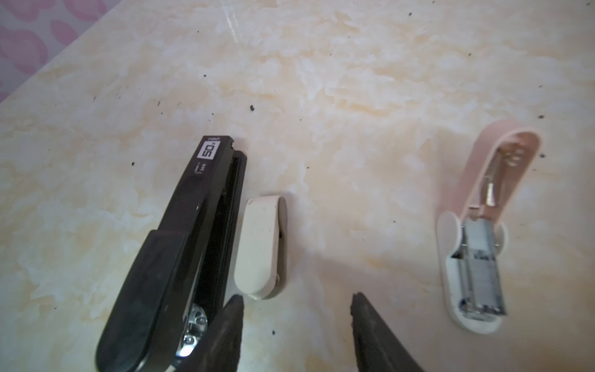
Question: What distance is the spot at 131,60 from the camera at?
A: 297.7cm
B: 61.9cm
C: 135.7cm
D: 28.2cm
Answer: D

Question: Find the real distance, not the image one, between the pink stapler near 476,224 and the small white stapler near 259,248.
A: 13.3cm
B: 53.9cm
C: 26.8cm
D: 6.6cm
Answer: A

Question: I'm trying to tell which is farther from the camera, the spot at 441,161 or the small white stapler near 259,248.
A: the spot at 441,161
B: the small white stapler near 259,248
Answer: A

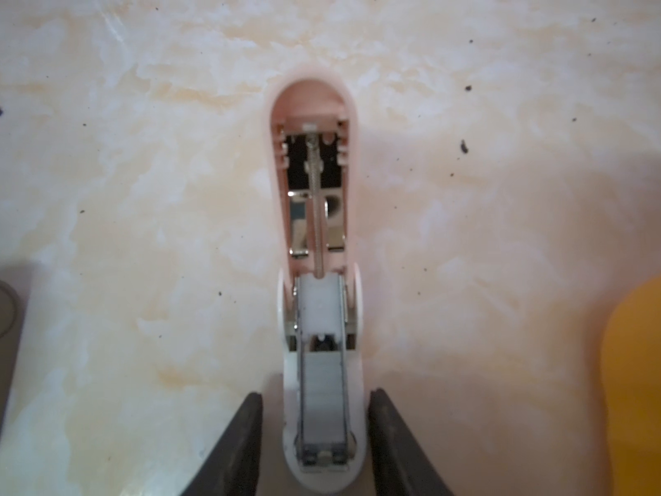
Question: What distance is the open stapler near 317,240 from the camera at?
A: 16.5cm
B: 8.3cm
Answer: B

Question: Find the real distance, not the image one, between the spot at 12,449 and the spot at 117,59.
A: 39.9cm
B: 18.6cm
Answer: B

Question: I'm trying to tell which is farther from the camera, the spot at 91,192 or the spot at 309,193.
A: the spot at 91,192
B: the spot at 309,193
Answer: A

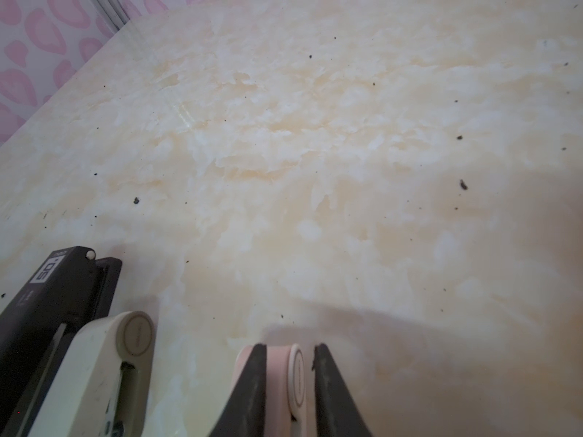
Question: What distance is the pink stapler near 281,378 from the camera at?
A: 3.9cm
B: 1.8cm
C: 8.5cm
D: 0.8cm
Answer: C

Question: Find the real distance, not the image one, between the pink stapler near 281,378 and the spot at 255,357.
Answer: 1.1cm

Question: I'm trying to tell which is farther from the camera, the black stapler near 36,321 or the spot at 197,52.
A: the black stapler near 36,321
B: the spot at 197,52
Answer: B

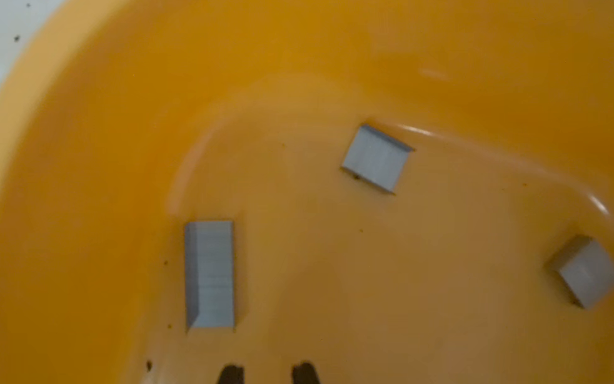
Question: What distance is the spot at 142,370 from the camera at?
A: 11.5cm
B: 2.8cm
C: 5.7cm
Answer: A

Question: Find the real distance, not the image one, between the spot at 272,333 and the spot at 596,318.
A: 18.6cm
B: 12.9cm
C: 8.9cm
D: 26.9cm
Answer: C

